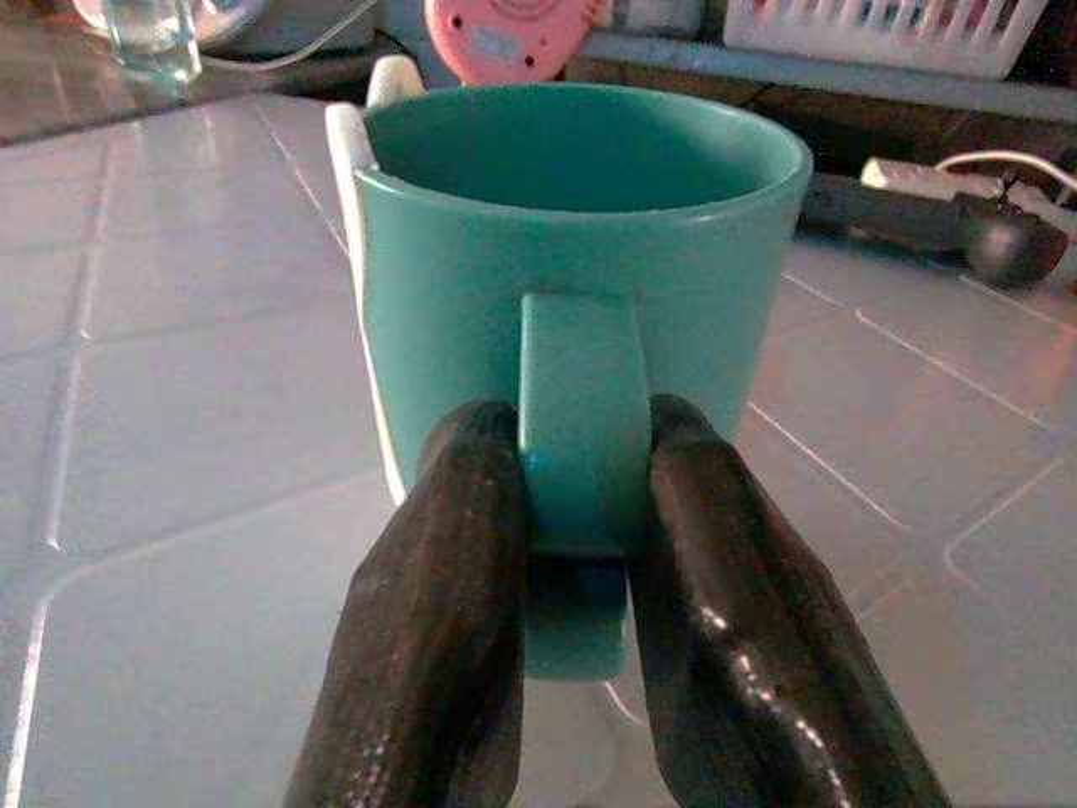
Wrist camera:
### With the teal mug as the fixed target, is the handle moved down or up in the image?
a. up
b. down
a. up

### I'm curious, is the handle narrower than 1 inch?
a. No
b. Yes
b. Yes

